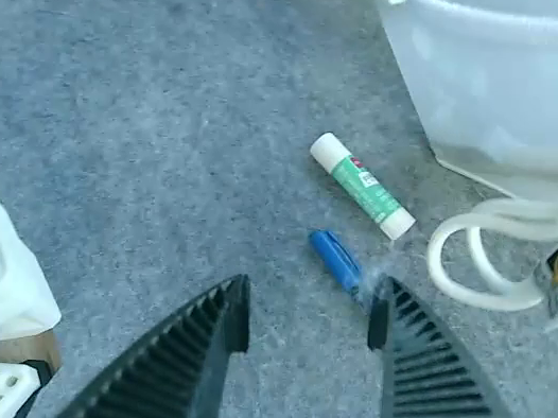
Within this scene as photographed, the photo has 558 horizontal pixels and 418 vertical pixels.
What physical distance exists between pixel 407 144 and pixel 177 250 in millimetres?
177

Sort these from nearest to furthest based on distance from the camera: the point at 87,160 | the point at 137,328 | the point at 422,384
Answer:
1. the point at 422,384
2. the point at 137,328
3. the point at 87,160

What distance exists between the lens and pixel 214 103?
333mm

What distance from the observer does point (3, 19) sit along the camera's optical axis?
13.36 inches

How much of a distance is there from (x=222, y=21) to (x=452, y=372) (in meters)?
0.337

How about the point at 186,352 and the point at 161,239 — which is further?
the point at 161,239

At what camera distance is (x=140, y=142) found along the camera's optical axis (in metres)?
0.311

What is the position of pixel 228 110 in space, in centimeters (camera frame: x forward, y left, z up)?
(33.1, 3.5, 6.8)

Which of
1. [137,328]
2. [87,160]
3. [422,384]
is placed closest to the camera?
[422,384]

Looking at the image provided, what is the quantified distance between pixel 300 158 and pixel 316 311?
0.104 m

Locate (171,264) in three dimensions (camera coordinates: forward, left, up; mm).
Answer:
(278, 62, -32)

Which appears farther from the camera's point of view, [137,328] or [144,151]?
[144,151]

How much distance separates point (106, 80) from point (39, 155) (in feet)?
0.230

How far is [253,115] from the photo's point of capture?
0.333 m

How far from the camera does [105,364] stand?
250 mm

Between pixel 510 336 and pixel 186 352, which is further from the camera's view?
pixel 510 336

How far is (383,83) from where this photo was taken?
1.190ft

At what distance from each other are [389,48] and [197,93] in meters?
0.161

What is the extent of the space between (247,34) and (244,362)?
241mm

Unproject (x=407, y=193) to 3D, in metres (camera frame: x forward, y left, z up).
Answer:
(0.322, -0.087, 0.010)

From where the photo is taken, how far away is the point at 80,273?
26.9 centimetres

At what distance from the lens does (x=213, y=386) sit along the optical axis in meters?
0.102

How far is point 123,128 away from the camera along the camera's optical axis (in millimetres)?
314
